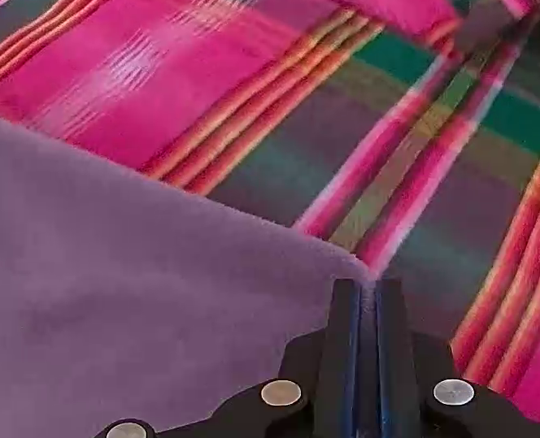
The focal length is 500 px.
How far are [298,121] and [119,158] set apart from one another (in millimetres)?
83

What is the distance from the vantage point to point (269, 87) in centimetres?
23.8

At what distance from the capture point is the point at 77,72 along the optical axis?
24.3cm

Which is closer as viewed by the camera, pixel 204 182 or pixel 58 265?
pixel 58 265

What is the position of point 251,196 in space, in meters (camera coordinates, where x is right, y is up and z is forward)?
(-0.008, 0.009, 0.206)

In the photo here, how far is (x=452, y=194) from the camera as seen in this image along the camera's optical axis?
205 mm

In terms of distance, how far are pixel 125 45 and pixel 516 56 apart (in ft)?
0.733

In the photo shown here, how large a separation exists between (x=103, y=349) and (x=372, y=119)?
0.156m

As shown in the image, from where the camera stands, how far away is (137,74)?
24.2cm

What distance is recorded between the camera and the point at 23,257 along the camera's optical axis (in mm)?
149

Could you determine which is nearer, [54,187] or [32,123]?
[54,187]

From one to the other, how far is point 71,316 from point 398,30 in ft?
0.740

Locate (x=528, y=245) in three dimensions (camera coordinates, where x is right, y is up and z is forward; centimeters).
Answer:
(10.7, -1.3, 19.1)

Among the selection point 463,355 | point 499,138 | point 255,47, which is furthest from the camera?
point 255,47

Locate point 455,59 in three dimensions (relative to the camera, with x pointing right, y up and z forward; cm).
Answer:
(10.1, 8.8, 25.3)

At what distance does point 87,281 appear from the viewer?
0.475 ft

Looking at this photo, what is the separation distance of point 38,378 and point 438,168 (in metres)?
0.179

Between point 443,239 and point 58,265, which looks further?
point 443,239

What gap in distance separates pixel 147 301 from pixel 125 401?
1.21 inches

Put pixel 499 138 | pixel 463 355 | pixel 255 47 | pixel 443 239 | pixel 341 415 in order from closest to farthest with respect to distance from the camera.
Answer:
pixel 341 415
pixel 463 355
pixel 443 239
pixel 499 138
pixel 255 47

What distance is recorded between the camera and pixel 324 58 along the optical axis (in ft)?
0.819

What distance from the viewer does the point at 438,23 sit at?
9.97 inches

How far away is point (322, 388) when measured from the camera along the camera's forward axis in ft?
0.257
